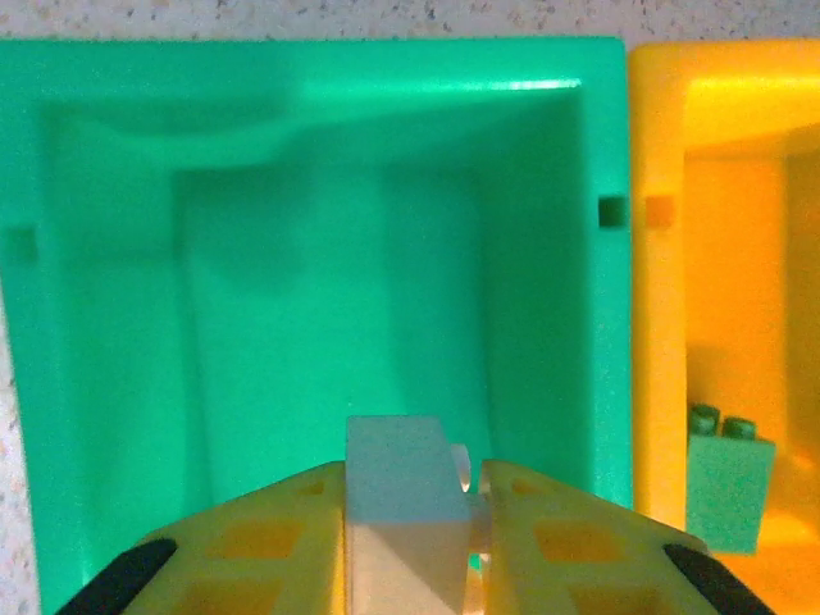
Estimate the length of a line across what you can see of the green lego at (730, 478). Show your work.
Real size ≈ 4.4 cm
Edges: (728, 552), (732, 416)
Size in the image = √((732 - 728)² + (552 - 416)²) = 136 px
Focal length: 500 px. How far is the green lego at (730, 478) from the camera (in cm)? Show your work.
Distance from the camera = focal length · real size / size in the image = 500 · 4.4 / 136 = 16.2 cm
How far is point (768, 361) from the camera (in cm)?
19.1
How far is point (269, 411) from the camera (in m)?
0.170
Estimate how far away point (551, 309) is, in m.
0.121
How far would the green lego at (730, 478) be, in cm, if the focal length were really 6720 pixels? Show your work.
Distance from the camera = focal length · real size / size in the image = 6720 · 4.4 / 136 = 217.4 cm
